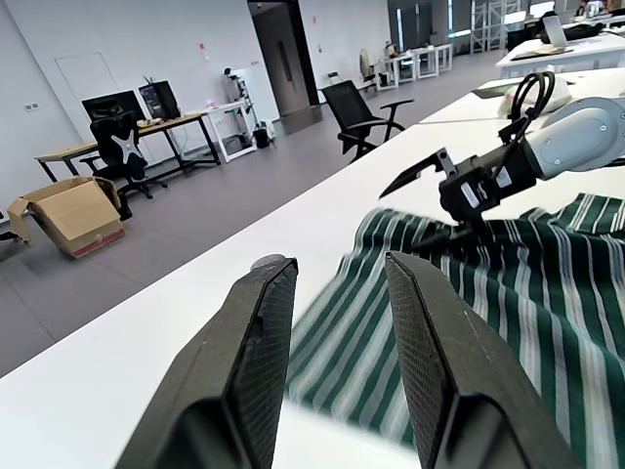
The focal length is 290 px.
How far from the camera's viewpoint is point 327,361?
0.276 meters

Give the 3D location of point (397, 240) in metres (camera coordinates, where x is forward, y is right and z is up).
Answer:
(0.414, 0.105, 0.014)

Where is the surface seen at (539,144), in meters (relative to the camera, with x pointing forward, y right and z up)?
(0.301, 0.220, 0.108)

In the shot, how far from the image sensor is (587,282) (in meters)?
0.291

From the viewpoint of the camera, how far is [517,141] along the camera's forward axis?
0.311m

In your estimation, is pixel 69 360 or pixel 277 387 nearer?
pixel 277 387

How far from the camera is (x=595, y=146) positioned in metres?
0.281

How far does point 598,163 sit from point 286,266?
35.9 cm

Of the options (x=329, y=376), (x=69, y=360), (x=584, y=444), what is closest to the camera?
(x=584, y=444)

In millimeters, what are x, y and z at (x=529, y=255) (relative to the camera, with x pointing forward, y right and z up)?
(330, 230, -5)

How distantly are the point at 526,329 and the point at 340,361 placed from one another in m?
0.165

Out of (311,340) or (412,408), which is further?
(311,340)

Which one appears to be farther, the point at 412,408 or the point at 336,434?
the point at 336,434

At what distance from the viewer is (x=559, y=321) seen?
255mm

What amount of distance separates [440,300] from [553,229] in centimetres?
35.6

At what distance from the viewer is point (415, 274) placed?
0.076 m

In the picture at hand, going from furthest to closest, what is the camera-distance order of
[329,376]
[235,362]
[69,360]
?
1. [69,360]
2. [329,376]
3. [235,362]

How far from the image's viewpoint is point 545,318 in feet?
0.854

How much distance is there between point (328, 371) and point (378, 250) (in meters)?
0.195

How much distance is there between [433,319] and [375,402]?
0.205 meters

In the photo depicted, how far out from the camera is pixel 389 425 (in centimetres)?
22.2

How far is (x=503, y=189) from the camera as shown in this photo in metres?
0.324

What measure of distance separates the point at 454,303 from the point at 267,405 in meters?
0.048
